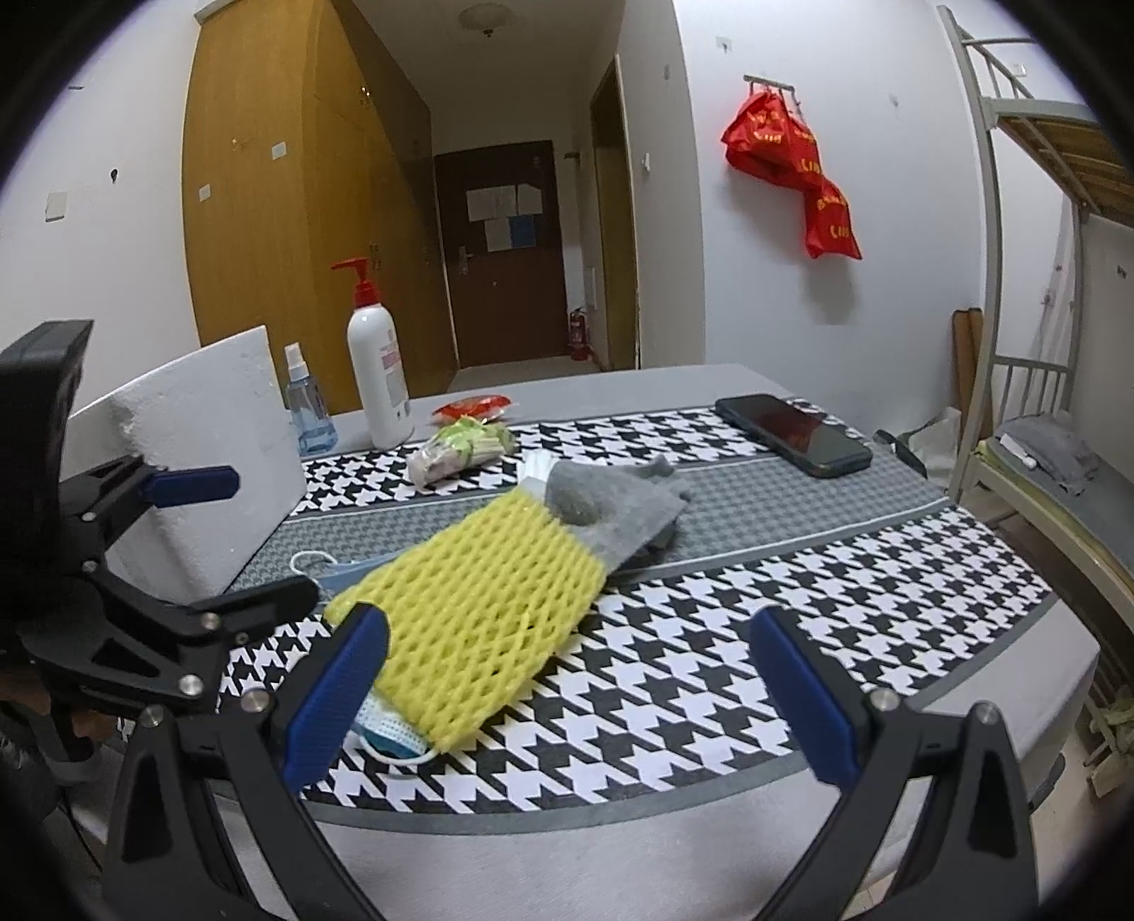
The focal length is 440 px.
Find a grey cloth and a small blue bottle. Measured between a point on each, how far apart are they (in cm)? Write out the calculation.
Grey cloth: at (620, 509), depth ~ 23.6 cm
Small blue bottle: at (312, 424), depth ~ 43.2 cm
Difference in the image plane ~ 33.0 cm
Depth difference = 43.2 - 23.6 = 19.6 cm
Straight-line distance = sqrt(difference in the image plane**2 + depth difference**2) = sqrt(33.0**2 + 19.6**2) = 38.4 cm
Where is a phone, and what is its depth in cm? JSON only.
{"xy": [797, 436], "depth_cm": 34.1}
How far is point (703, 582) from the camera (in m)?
0.224
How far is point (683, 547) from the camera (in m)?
0.251
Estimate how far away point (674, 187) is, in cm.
125.4
